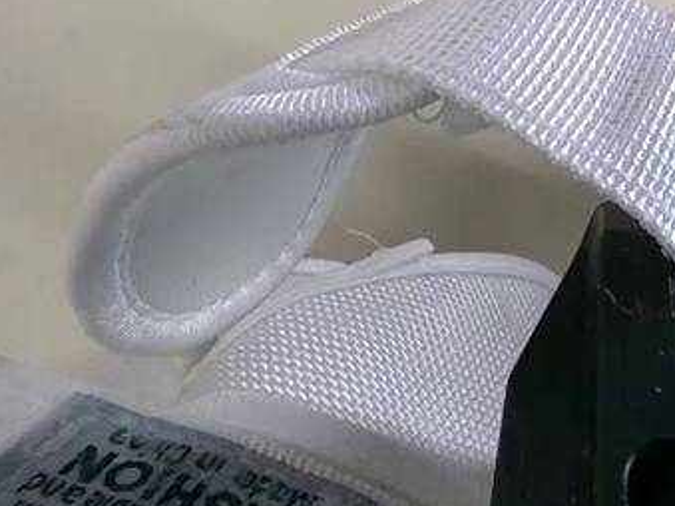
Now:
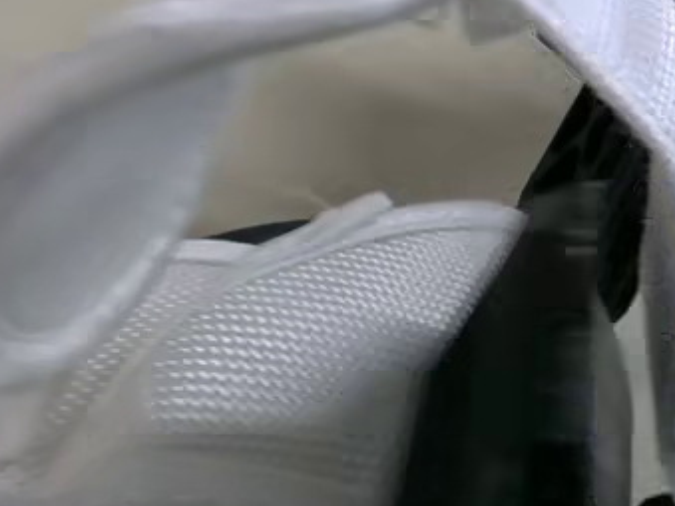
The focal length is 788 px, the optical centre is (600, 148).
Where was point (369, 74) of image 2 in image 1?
[474, 146]
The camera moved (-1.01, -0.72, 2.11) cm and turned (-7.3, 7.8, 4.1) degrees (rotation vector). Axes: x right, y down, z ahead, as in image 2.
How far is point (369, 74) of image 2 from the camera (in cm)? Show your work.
Match in image 1: (474, 146)
Lens distortion: small
Without the rotation = (474, 146) rotated by (7.3, -7.8, -4.1) degrees = (356, 57)
Disparity in y = 57 - 74 = -17 px
Pixels from centre = 57 - 148 = -91 px
Depth = (focal length × move down - pixels from centre × move ahead) / disparity = (788 × (-0.72) - (-91) × 2.11) / (-17) = (-567.36 - (-192.01)) / (-17) = -375.35 / (-17) = 22.1 cm
